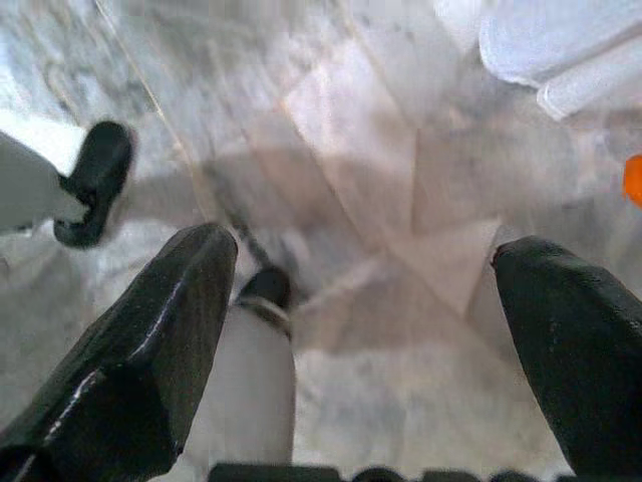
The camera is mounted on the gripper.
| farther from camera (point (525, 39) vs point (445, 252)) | point (445, 252) |
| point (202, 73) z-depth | 61 centimetres |
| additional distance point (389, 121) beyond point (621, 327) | 57 centimetres |
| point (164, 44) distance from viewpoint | 60 centimetres |
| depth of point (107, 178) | 58 centimetres |
